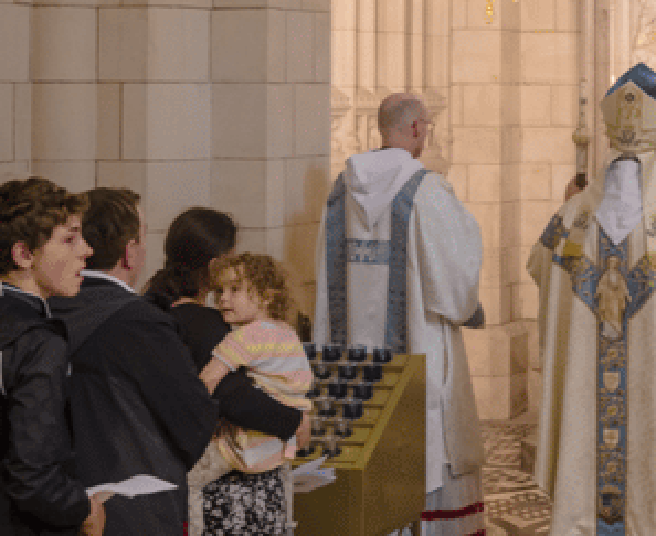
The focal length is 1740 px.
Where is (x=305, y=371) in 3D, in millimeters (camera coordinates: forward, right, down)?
(4663, -57, 274)

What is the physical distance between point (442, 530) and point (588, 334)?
3.44ft

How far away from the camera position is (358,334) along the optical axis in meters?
6.48

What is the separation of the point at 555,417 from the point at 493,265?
5361 millimetres

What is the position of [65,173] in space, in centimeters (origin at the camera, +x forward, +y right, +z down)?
(663, -98, -36)

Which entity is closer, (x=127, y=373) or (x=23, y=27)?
(x=127, y=373)

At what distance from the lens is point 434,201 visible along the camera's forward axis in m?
6.33

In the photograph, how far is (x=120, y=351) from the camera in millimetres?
3869

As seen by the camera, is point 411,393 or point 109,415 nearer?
point 109,415

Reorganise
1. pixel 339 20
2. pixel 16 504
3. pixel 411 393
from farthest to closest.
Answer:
1. pixel 339 20
2. pixel 411 393
3. pixel 16 504

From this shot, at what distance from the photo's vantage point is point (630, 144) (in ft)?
18.7

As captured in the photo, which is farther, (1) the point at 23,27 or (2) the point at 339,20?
(2) the point at 339,20

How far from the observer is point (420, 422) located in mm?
5920

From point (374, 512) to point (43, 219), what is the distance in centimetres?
201

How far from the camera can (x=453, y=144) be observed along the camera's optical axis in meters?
11.4

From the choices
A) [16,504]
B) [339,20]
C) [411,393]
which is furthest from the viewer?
[339,20]

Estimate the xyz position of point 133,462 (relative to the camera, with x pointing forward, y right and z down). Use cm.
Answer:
(390, -42, 42)

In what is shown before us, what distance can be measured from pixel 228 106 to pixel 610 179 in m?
1.74

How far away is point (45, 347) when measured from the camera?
3.61 metres

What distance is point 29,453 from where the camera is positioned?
3.58m

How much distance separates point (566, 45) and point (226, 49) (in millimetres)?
5173

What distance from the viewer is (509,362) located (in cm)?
1107

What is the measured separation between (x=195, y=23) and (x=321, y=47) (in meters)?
0.60
